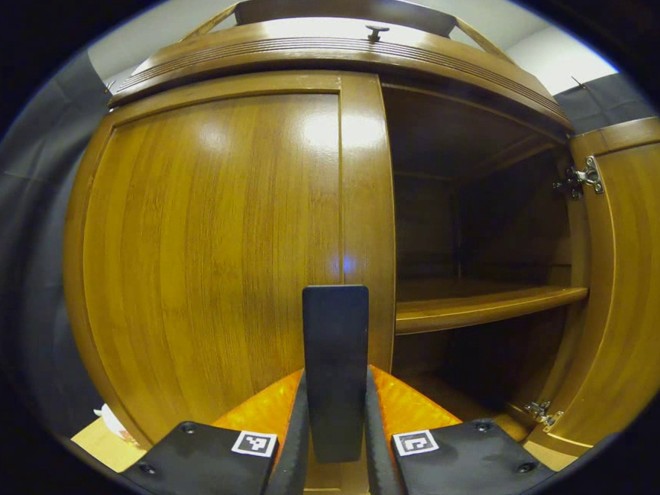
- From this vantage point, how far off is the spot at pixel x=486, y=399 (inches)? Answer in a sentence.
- The spot at pixel x=486, y=399 has a depth from the camera of 12.2 inches.
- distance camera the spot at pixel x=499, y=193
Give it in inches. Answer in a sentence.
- The spot at pixel x=499, y=193 sits 14.2 inches from the camera.
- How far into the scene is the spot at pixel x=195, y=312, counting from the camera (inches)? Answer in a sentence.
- Measured from the camera, the spot at pixel x=195, y=312 is 5.7 inches away.
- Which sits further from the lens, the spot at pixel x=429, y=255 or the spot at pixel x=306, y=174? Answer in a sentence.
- Comparing the spot at pixel x=306, y=174 with the spot at pixel x=429, y=255, the object at greater depth is the spot at pixel x=429, y=255.
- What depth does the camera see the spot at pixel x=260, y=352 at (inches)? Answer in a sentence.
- The distance from the camera to the spot at pixel x=260, y=352 is 5.8 inches.
